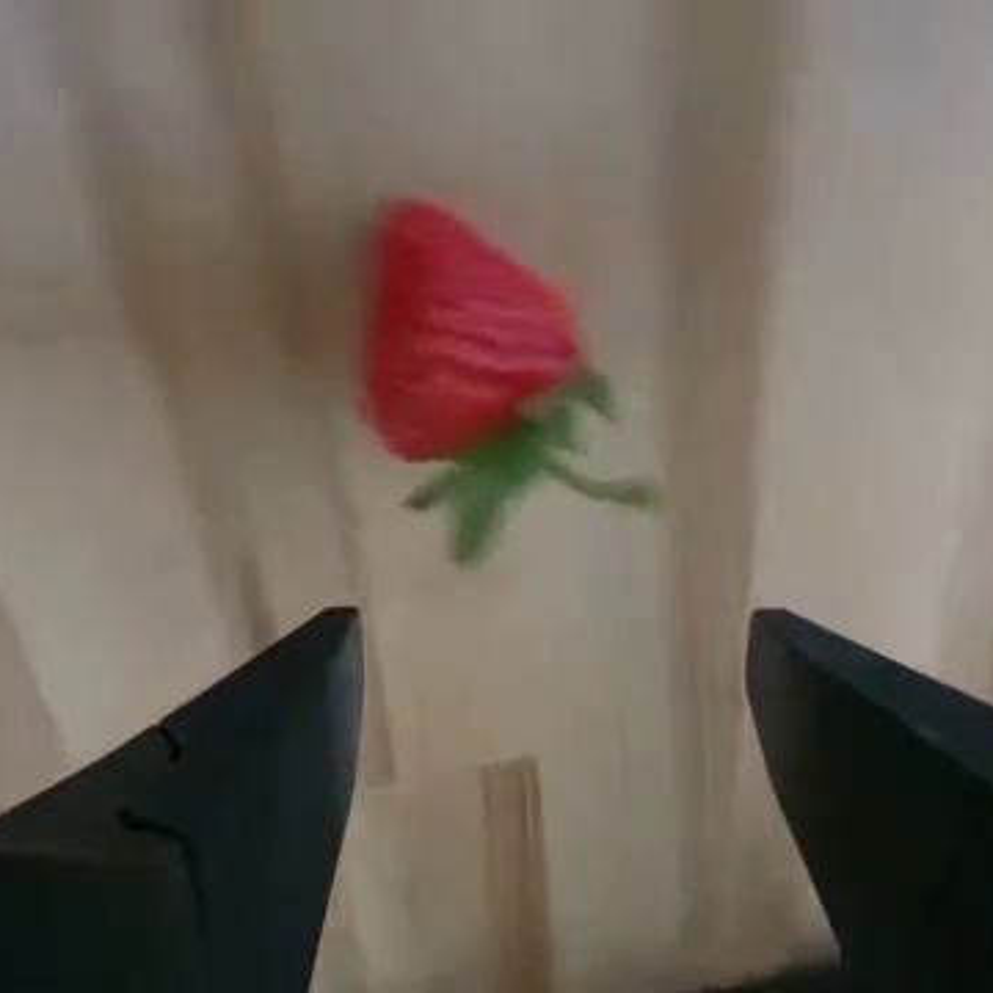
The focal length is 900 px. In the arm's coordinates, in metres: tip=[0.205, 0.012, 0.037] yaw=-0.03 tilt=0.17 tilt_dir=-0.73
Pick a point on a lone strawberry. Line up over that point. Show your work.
Lone strawberry: pixel (464, 351)
Going straight down, the gripper lands at: (522, 478)
Gap right in the image ≈ -0.011 m
Gap up in the image ≈ 0.027 m
Image right, in the arm's axes = (cos(yaw), sin(yaw)) = (cos(-0.03), sin(-0.03)) = (1.000, -0.030)
Image up, in the arm's axes = (-sin(yaw), cos(yaw)) = (0.030, 1.000)
Move = gap right × image right + gap up × image up = -0.011 × (1.000, -0.030) + 0.027 × (0.030, 1.000) = (-0.010, 0.027) m
New position = tip + move = (0.205, 0.012) + (-0.010, 0.027) = (0.195, 0.039) m
Length of the move = √((-0.010)² + 0.027²) = 0.029 m
Lined up before the move (within 0.02 m)? 0.029 ≥ 0.02, so no
